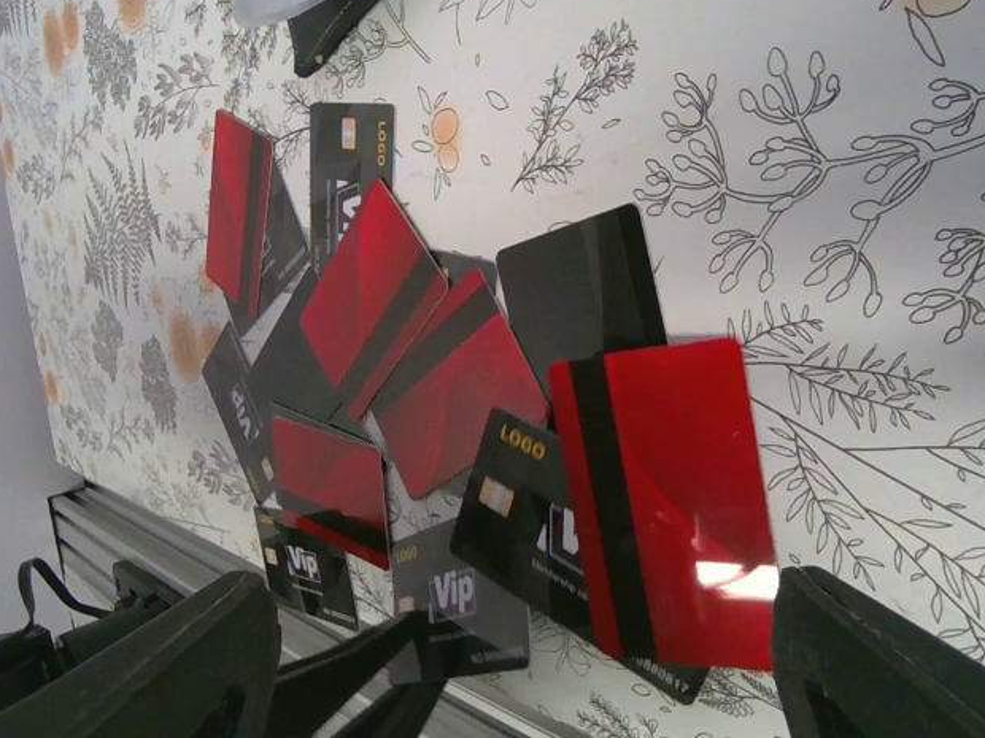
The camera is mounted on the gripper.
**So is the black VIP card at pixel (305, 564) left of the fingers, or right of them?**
left

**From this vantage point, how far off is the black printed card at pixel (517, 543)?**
approximately 22.4 centimeters

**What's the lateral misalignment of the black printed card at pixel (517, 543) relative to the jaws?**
0.5 centimeters left

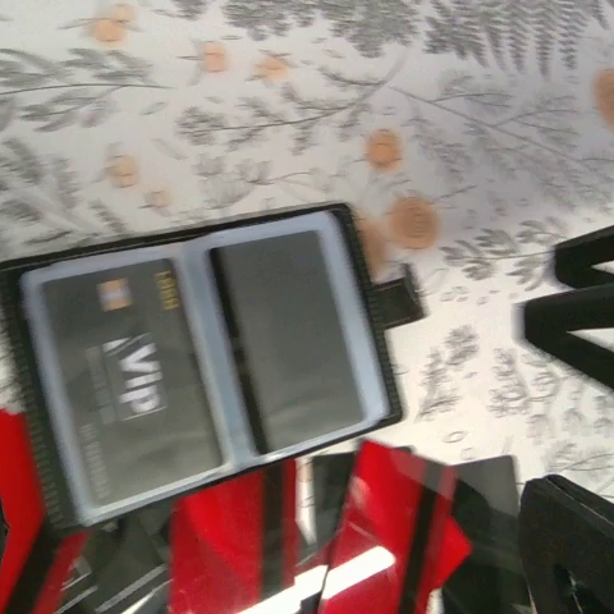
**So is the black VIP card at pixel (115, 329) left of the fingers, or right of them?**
left

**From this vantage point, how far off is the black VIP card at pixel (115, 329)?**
approximately 21.2 centimeters

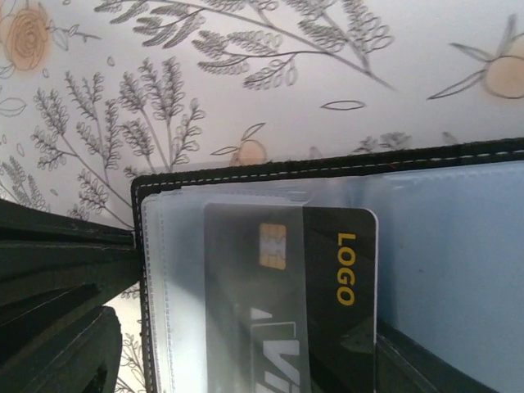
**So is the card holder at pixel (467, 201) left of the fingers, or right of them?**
right

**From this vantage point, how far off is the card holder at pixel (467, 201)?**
approximately 8.3 centimeters

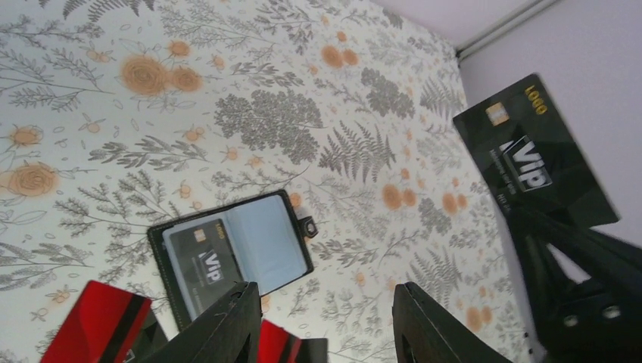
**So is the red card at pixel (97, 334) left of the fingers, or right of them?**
left

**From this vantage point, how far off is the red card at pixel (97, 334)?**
approximately 26.4 centimeters

